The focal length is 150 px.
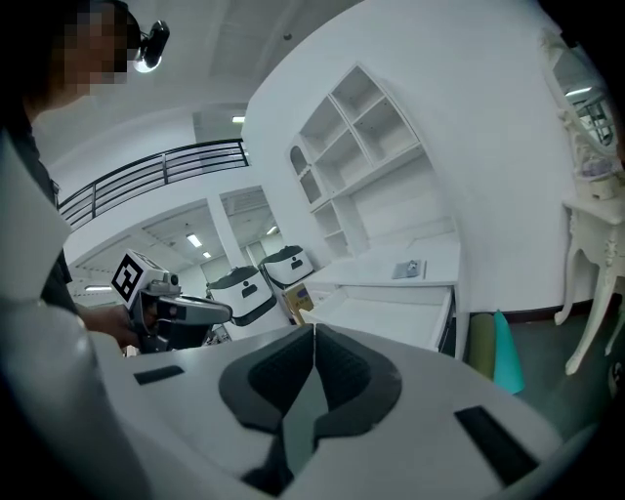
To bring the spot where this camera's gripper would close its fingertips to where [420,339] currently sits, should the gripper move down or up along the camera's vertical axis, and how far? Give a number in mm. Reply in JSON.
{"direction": "down", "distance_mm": 223}

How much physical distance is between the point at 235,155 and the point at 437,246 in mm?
3533

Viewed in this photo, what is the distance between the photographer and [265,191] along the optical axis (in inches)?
97.55

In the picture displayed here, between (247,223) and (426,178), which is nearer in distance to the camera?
(426,178)

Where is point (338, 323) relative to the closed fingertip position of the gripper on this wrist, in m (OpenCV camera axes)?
(0.121, 0.289, 0.543)

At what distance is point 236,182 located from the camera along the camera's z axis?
2.300 meters

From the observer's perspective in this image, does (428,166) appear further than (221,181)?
No

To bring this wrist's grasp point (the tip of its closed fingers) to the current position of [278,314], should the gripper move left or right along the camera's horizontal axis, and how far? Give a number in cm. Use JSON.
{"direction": "left", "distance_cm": 37.0}

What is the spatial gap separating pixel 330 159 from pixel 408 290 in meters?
1.101

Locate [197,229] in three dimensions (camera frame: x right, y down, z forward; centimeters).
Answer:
(-298.3, -54.5, 318.9)

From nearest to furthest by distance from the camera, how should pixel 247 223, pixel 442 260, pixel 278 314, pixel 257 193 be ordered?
1. pixel 442 260
2. pixel 278 314
3. pixel 257 193
4. pixel 247 223

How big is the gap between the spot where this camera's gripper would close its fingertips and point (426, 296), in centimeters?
59.2

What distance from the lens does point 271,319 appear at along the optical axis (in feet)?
4.592

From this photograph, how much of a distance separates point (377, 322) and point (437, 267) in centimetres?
32.4

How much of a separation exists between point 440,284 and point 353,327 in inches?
15.00

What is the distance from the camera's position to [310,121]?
927 mm

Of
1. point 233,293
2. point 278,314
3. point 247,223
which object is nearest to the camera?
point 233,293

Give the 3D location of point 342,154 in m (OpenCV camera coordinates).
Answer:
(0.229, -0.789, 1.070)

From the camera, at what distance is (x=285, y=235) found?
248.0 cm

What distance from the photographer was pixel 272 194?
2287mm

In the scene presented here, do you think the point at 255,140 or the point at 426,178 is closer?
the point at 426,178

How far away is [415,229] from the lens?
0.906 meters

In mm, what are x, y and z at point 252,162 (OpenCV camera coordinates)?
(-1191, -1711, 2475)

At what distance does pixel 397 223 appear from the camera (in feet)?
3.280

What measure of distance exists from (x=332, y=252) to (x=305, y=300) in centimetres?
55.5

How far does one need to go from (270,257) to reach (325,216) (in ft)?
2.860

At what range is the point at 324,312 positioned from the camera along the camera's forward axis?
0.743 metres
